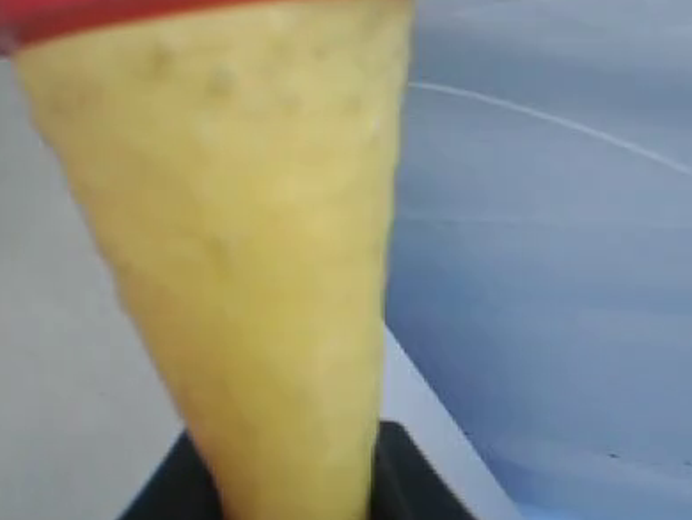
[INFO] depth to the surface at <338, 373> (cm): 8.8
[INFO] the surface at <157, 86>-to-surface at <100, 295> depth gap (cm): 36.2
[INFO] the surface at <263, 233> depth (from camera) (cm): 7.7
